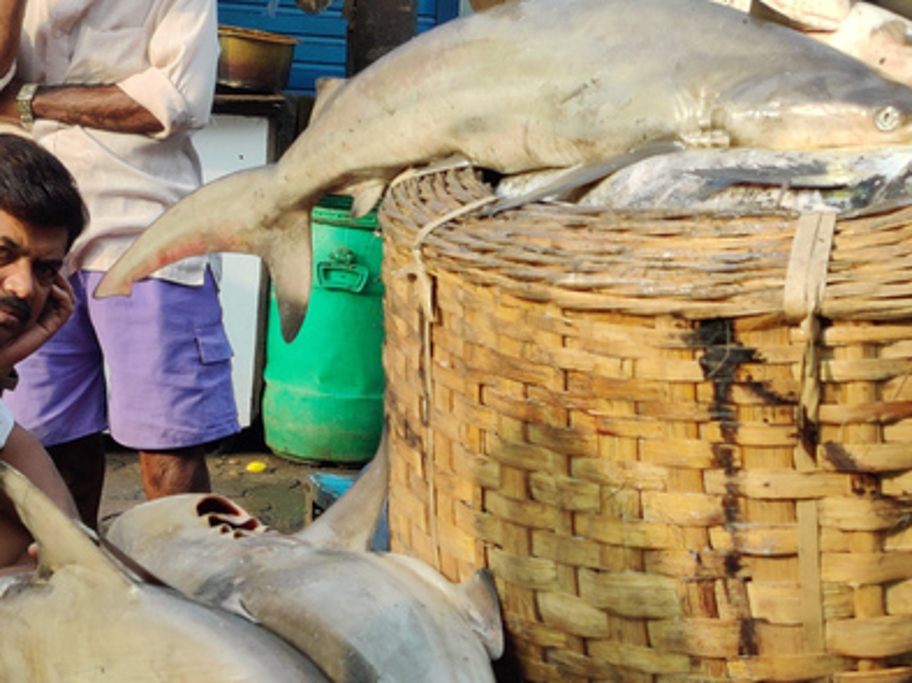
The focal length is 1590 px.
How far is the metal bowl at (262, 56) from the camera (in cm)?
632.4
